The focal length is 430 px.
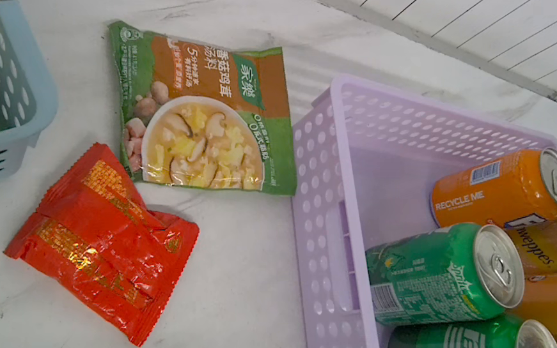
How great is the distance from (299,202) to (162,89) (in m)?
0.139

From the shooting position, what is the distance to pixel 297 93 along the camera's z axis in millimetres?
420

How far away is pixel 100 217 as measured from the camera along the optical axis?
252 millimetres

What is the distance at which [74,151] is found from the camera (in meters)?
0.278

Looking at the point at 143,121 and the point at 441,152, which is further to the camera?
the point at 441,152

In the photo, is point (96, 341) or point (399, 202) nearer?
point (96, 341)

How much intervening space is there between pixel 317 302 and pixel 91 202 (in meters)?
0.177

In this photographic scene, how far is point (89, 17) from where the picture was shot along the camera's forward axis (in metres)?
0.313

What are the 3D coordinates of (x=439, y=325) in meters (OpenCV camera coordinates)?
(0.121, 0.109, 0.345)

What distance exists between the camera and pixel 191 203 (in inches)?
12.56

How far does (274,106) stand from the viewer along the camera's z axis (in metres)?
0.373

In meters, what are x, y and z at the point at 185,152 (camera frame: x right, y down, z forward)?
(-0.070, -0.015, 0.316)

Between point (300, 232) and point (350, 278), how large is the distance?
70 millimetres

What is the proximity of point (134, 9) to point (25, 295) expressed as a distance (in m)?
0.219

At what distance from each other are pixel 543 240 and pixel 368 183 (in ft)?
0.538

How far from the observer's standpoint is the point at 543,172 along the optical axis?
15.63 inches

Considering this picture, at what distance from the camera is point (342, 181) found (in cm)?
30.2

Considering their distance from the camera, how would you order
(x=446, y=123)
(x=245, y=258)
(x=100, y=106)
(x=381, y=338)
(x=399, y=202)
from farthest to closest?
(x=399, y=202) > (x=446, y=123) > (x=381, y=338) > (x=245, y=258) > (x=100, y=106)

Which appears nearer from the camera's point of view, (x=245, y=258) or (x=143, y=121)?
(x=143, y=121)

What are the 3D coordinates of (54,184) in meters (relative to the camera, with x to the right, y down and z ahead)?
(-0.141, 0.006, 0.256)

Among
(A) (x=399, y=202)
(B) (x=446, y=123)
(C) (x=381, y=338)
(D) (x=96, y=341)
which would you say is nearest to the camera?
(D) (x=96, y=341)

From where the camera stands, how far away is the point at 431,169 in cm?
50.2

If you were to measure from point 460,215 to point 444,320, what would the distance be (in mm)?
148
